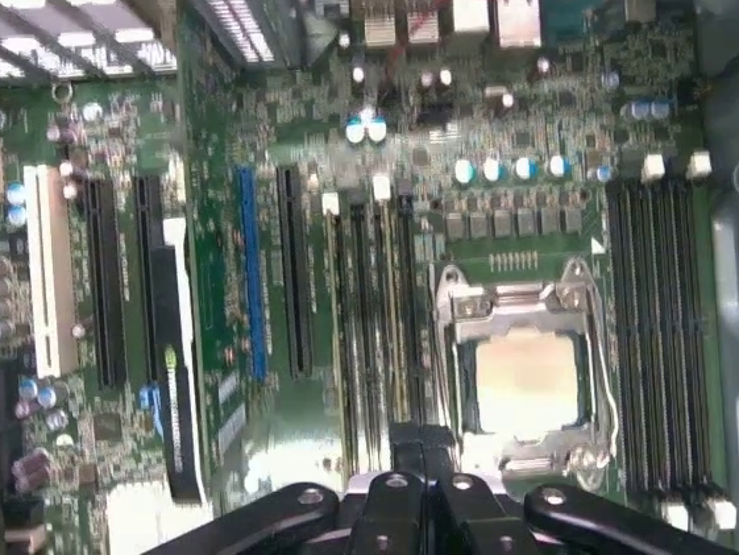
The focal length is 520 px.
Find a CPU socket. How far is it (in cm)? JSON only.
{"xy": [520, 360], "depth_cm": 22.3}
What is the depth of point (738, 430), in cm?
22.7
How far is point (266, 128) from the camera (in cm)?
22.8
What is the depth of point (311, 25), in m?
0.219
